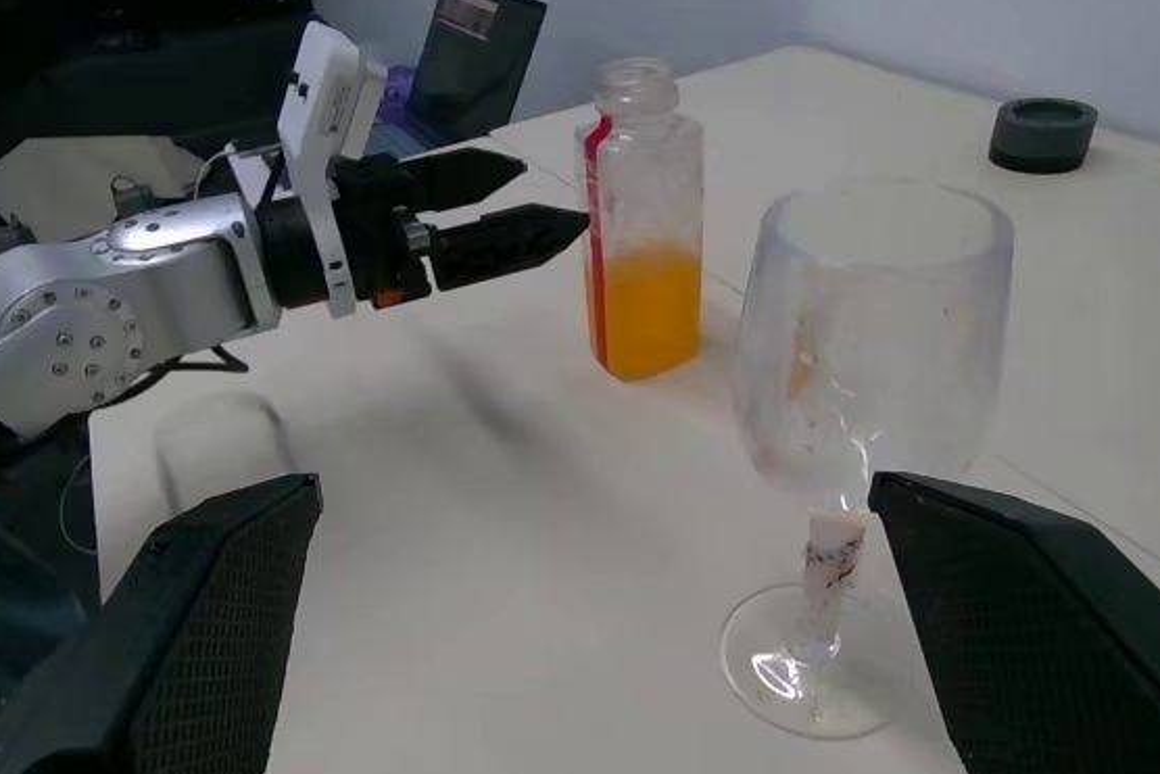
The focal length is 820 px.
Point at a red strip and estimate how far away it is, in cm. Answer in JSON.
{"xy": [599, 134], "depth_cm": 36.8}
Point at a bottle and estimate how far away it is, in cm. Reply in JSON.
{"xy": [641, 155], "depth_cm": 36.6}
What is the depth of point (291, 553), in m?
0.091
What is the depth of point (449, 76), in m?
1.091
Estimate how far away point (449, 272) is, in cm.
35.6
